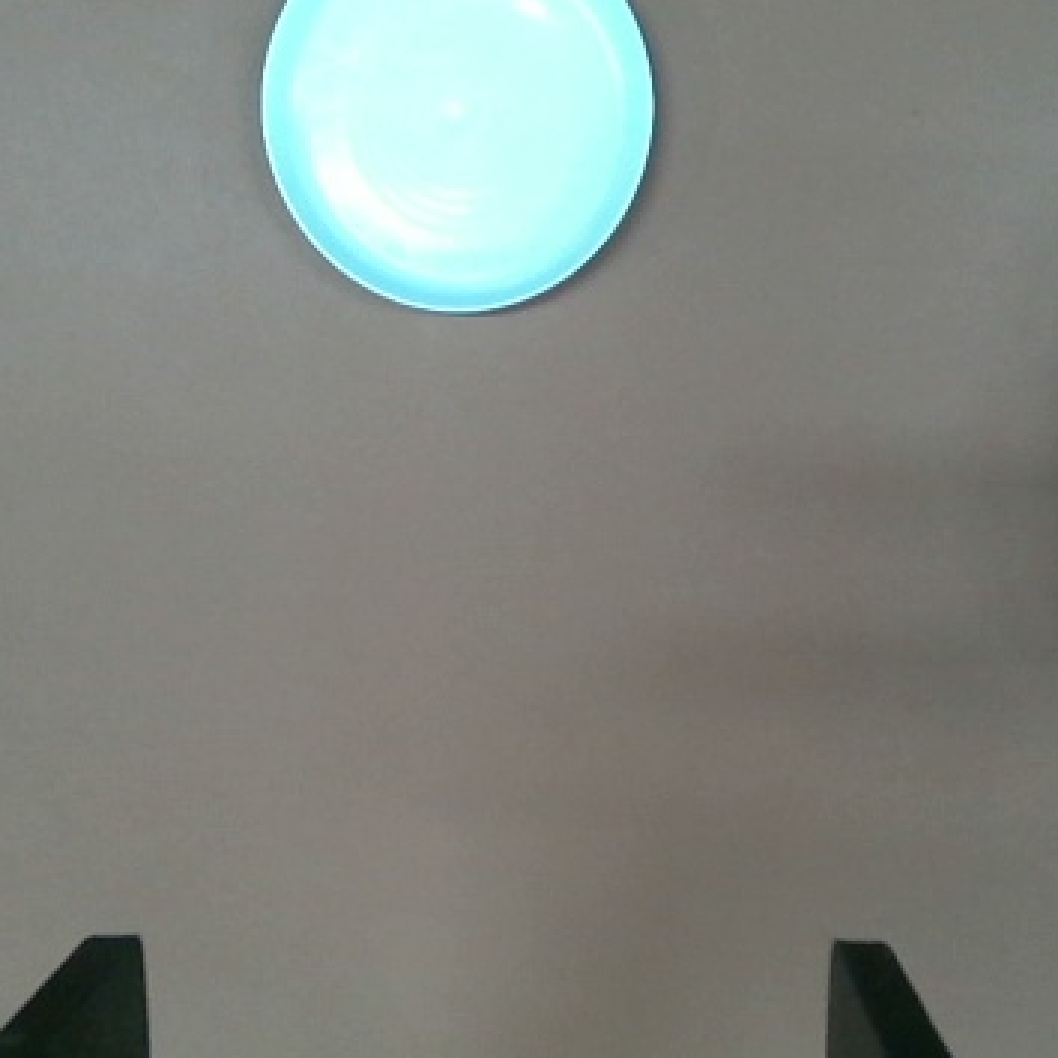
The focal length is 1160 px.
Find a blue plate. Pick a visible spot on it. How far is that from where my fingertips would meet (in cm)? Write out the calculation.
Where the fingertips would meet: pixel (486, 1006), depth ≈ 16.4 cm
Blue plate: pixel (461, 94), depth ≈ 55.4 cm
Forward = object depth − fingertip depth = 55.4 − 16.4 = 39.0 cm
Right of the fingertips ≈ -3.6 cm
Down from the fingertips ≈ -29.0 cm
Distance = √(forward² + right² + down²) = √(39.0² + (-3.6)² + (-29.0)²) = 48.7 cm
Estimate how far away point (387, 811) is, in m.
0.64
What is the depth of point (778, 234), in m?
0.57
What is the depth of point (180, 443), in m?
0.60
